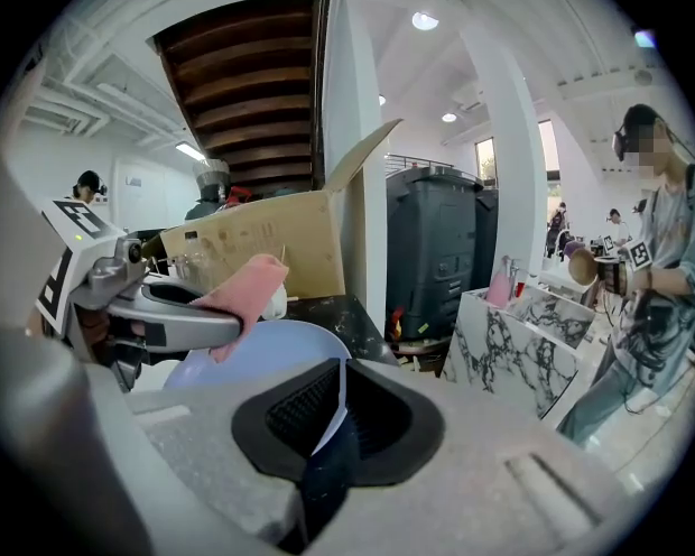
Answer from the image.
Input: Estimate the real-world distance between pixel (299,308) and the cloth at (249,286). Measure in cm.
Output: 29.5 centimeters
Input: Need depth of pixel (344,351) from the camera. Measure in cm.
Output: 22.7 centimeters
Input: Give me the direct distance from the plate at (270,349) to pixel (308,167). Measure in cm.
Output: 217.2 centimeters
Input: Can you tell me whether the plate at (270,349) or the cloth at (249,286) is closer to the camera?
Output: the cloth
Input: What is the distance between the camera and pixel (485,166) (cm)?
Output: 357.2 centimeters
